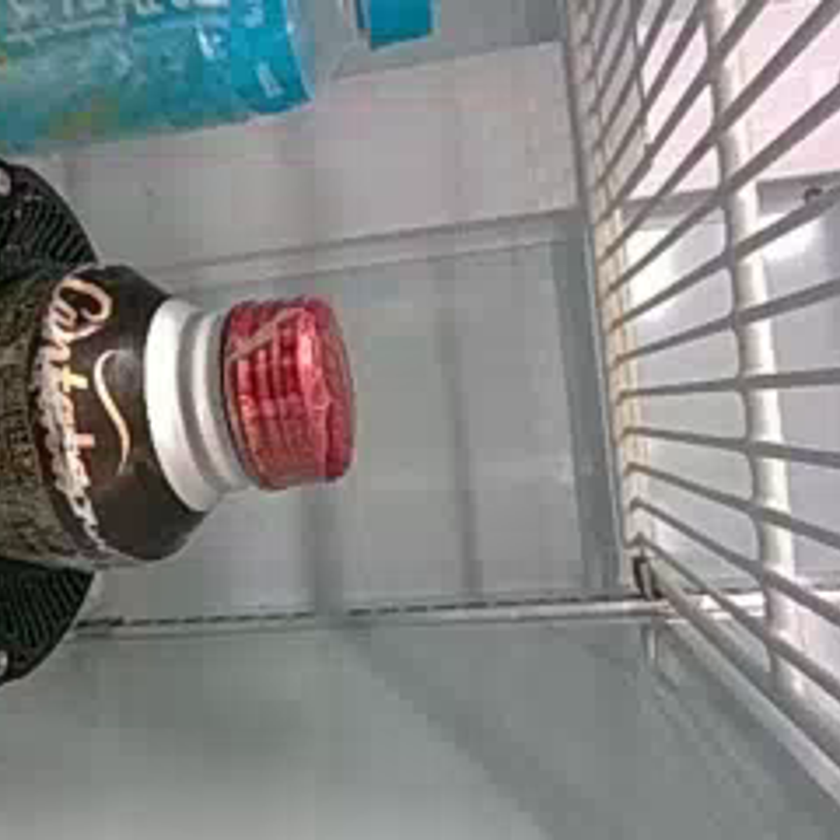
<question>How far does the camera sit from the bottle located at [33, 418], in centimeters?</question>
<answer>13.4 cm.</answer>
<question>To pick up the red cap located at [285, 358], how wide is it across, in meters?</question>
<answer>0.025 m.</answer>
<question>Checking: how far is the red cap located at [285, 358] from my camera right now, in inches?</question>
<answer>5.6 in.</answer>
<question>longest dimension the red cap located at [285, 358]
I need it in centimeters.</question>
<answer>3.7 cm.</answer>
